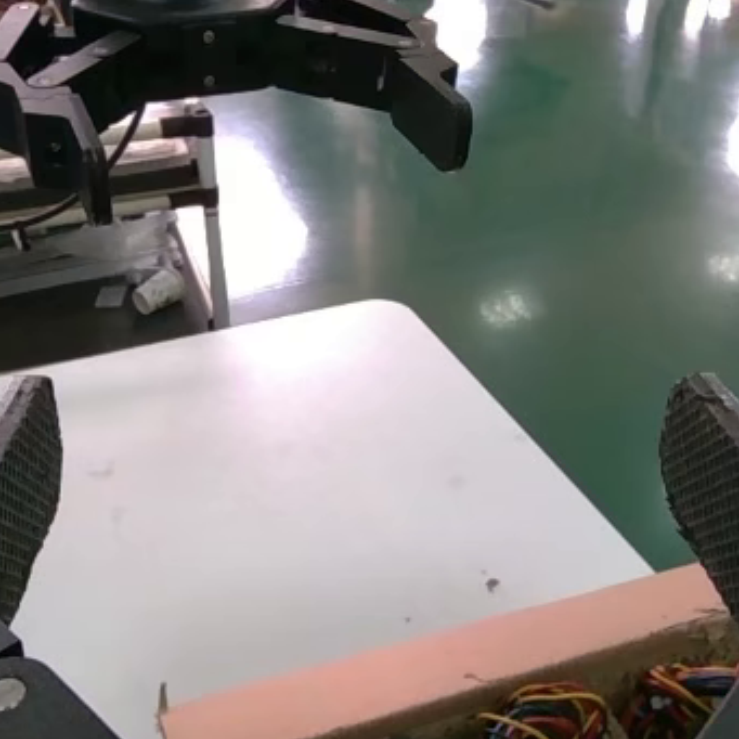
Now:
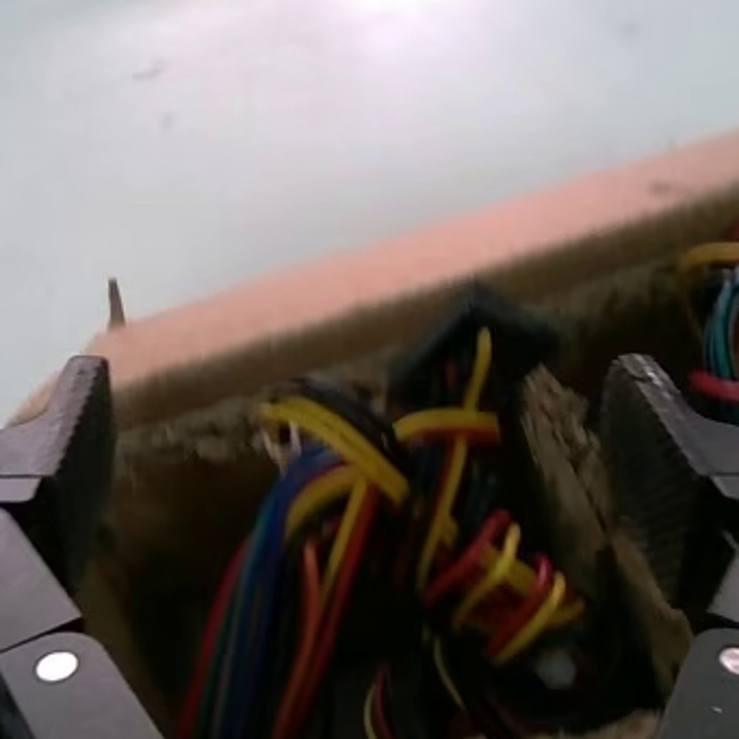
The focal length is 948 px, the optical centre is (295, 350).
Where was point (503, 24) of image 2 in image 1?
[369, 467]
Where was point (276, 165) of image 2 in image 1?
[202, 561]
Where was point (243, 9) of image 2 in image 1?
[176, 429]
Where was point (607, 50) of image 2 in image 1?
[441, 496]
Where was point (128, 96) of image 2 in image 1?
[85, 490]
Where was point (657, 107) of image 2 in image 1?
[474, 544]
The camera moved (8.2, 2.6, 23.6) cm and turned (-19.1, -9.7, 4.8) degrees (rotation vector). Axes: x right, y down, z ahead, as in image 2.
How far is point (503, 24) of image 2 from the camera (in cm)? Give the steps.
In image 1: (369, 467)
Lens distortion: small
Corrected for the turn = (369, 467) rotated by (19.1, 9.7, -4.8) degrees = (535, 132)
Shift in y = 132 - 24 = 108 px
Pixels from centre = 132 - 350 = -218 px
Depth = (focal length * move down - pixels from centre * move ahead) / shift = (948 * 2.6 - (-218) * 23.6) / 108 = (2464.8 - (-5144.8)) / 108 = 7609.6 / 108 = 70.5 cm
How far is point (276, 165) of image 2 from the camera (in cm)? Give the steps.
In image 1: (202, 561)
Lens distortion: small
Corrected for the turn = (202, 561) rotated by (19.1, 9.7, -4.8) degrees = (369, 241)
Shift in x = 369 - 276 = 93 px
Pixels from centre = 369 - 295 = 74 px
Depth = (focal length * move right - pixels from centre * move ahead) / shift = (948 * 8.2 - 74 * 23.6) / 93 = (7773.6 - 1746.4) / 93 = 6027.2 / 93 = 64.8 cm
